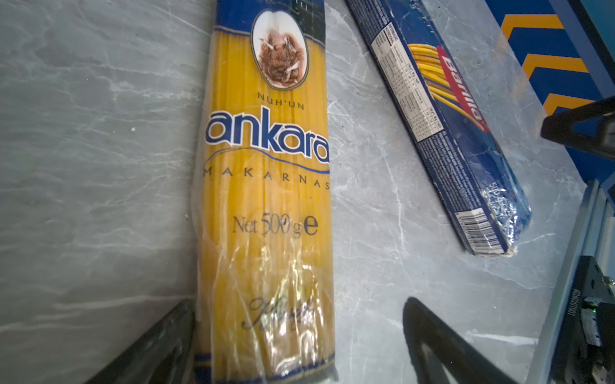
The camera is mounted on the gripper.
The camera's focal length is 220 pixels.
point (72, 188) z distance from camera (cm) ... 10.1
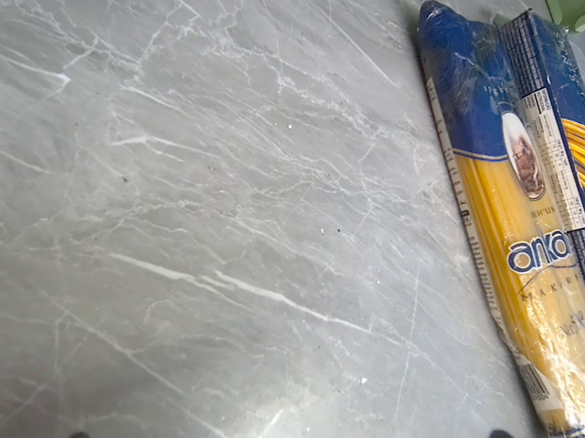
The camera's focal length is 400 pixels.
point (59, 34) z distance from camera (cm) ... 15.8
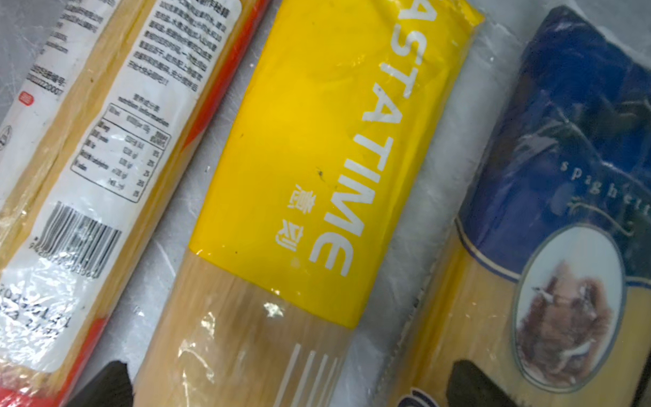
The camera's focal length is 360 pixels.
point (12, 188) z distance from camera (cm) ... 13.4
